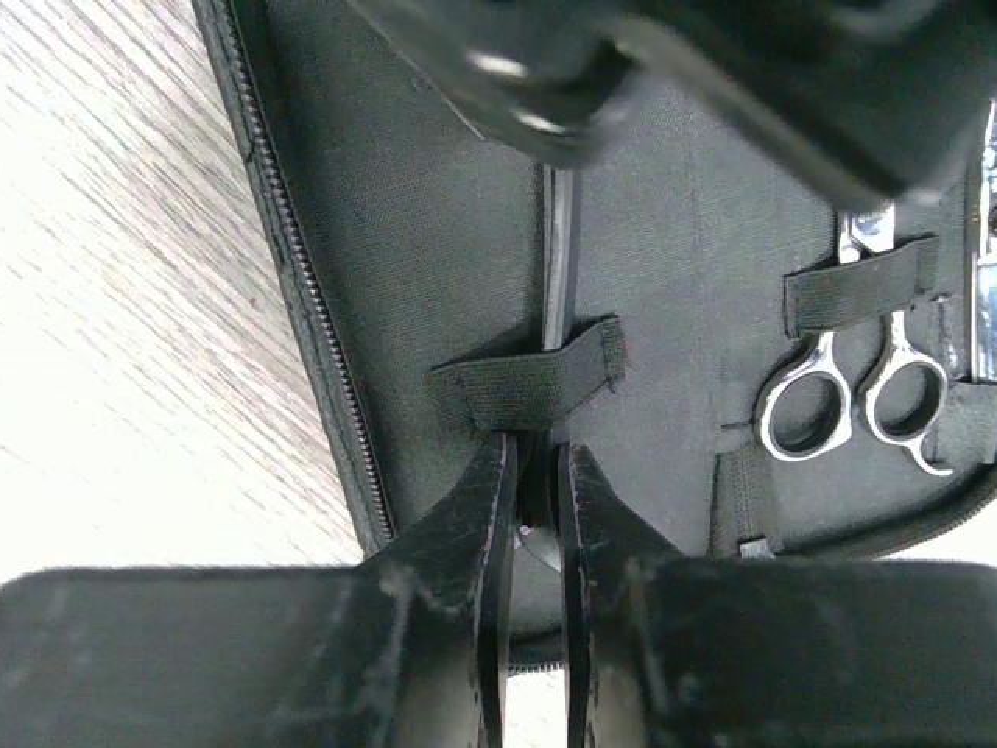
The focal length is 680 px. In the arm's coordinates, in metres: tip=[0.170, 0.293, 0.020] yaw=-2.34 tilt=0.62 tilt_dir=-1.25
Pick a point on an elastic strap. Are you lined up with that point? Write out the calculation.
Elastic strap: pixel (533, 382)
Going straight down, the gripper lands at: (528, 431)
Error right in the picture ≈ -0.004 m
Error up in the picture ≈ 0.018 m
Picture right, in the arm's axes = (cos(yaw), sin(yaw)) = (cos(-2.34), sin(-2.34)) = (-0.696, -0.718)
Picture up, in the arm's axes = (-sin(yaw), cos(yaw)) = (0.718, -0.696)
Move = error right * picture right + error up * picture up = -0.004 * (-0.696, -0.718) + 0.018 * (0.718, -0.696) = (0.016, -0.010) m
Target = tip + move = (0.170, 0.293) + (0.016, -0.010) = (0.186, 0.283) m
Distance to move = sqrt(0.016^2 + (-0.010)^2) = 0.019 m
Lined up (within 0.02 m)? 0.019 < 0.02, so yes
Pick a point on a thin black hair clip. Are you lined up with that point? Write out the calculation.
Thin black hair clip: pixel (558, 264)
Going straight down, the gripper lands at: (528, 431)
Error right in the picture ≈ 0.003 m
Error up in the picture ≈ 0.042 m
Picture right, in the arm's axes = (cos(yaw), sin(yaw)) = (cos(-2.34), sin(-2.34)) = (-0.696, -0.718)
Picture up, in the arm's axes = (-sin(yaw), cos(yaw)) = (0.718, -0.696)
Move = error right * picture right + error up * picture up = 0.003 * (-0.696, -0.718) + 0.042 * (0.718, -0.696) = (0.028, -0.031) m
Target = tip + move = (0.170, 0.293) + (0.028, -0.031) = (0.198, 0.262) m
Distance to move = sqrt(0.028^2 + (-0.031)^2) = 0.042 m
Lined up (within 0.02 m)? 0.042 >= 0.02, so no
